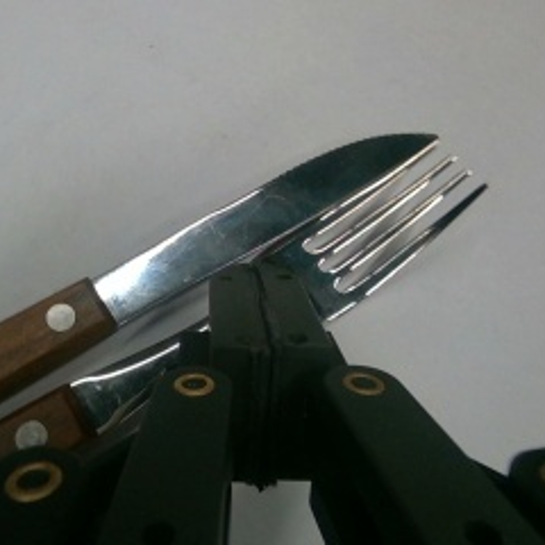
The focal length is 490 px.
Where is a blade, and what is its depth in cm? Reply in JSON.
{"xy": [296, 198], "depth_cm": 10.6}
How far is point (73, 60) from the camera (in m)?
0.143
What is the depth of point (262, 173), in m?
0.133
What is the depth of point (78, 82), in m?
0.139
